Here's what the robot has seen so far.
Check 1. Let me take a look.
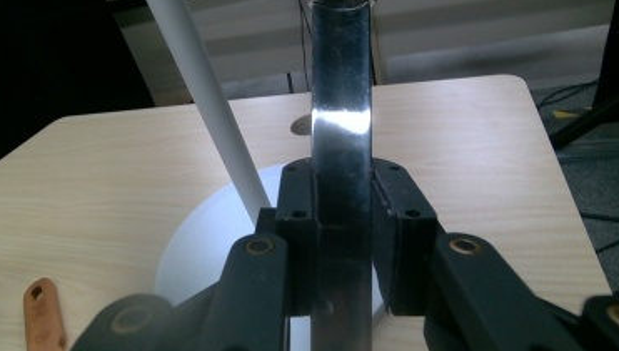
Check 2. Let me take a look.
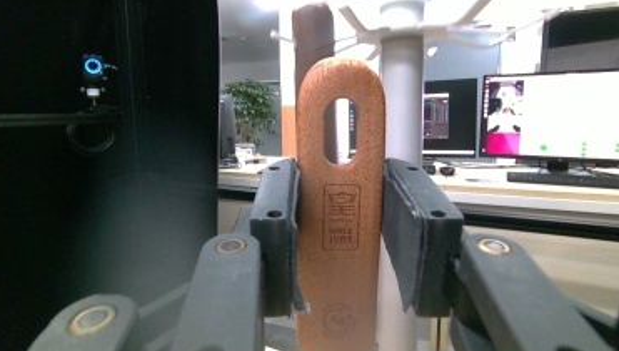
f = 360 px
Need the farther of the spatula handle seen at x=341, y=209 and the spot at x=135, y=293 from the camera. the spot at x=135, y=293
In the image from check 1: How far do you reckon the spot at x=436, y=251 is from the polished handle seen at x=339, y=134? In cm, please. 3.9 cm
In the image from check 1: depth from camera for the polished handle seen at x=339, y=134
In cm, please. 9.6 cm
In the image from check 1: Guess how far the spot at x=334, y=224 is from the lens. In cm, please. 9.6 cm
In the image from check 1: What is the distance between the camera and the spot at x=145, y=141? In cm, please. 51.8 cm
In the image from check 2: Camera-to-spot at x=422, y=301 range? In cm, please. 7.8 cm
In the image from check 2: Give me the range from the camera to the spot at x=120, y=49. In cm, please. 141.0 cm
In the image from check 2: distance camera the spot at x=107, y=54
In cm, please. 142.3 cm
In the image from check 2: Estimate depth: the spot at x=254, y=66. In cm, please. 528.0 cm
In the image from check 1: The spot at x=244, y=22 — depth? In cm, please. 149.3 cm
